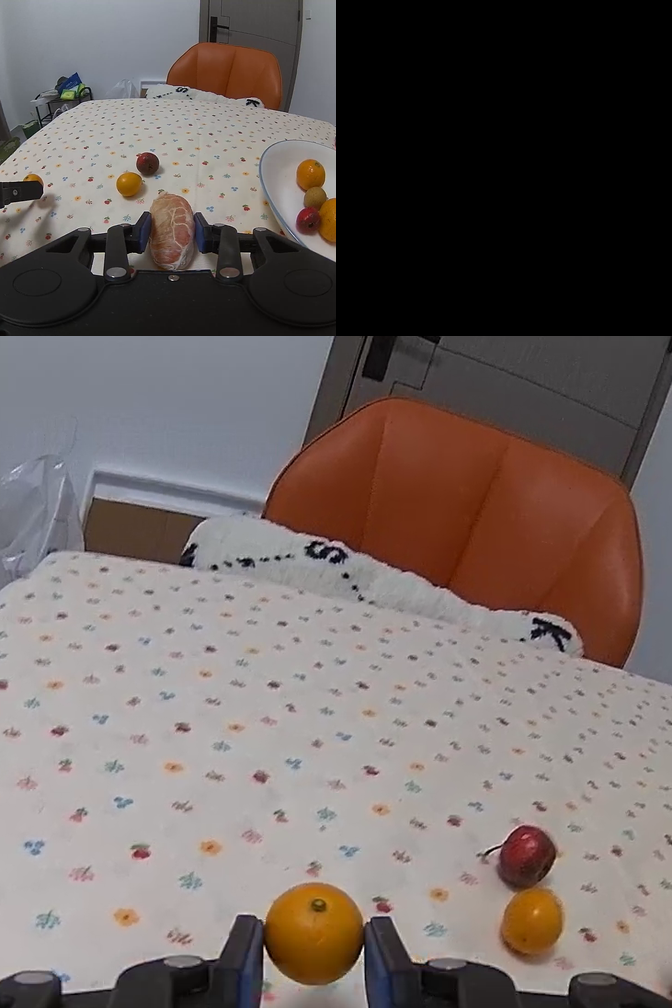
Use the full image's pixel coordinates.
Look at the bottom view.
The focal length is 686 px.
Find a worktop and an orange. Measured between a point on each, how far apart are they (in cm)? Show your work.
Worktop: at (158, 709), depth ≈ 31.9 cm
Orange: at (313, 931), depth ≈ 15.3 cm
Difference in the image plane ≈ 10.0 cm
Depth difference = 31.9 − 15.3 = 16.6 cm
Straight-line distance = √(difference in the image plane² + depth difference²) = √(10.0² + 16.6²) = 19.4 cm
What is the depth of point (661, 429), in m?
1.527
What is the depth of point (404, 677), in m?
0.423
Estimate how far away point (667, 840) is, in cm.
35.0
